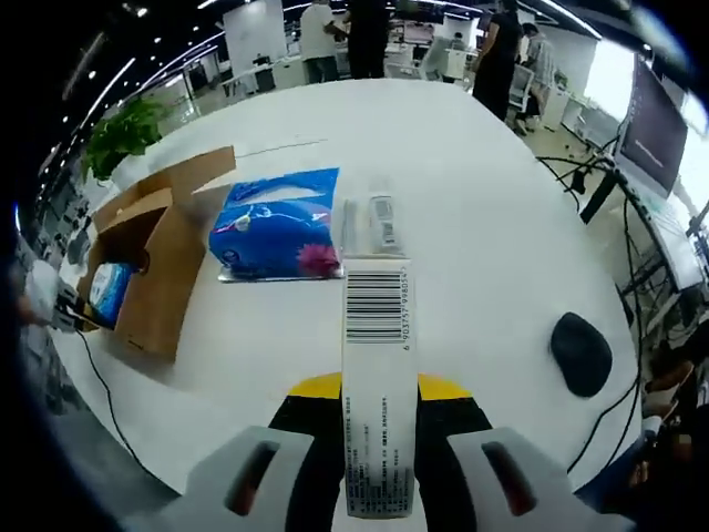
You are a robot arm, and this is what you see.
Scanned at equal distance, which of the blue tissue pack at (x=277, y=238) or the barcode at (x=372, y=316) would fill more pixels of a time-of-flight sensor's image?
A: the blue tissue pack
B: the barcode
Answer:
A: the blue tissue pack
Should the photographer's focus distance for the blue tissue pack be set farther or nearer compared with that for the barcode?
A: nearer
B: farther
Answer:
B: farther
If depth is the z coordinate along the optical axis, pointing away from the lens, is the depth of the barcode lower than that of the blue tissue pack?
A: no
B: yes
Answer:
B: yes
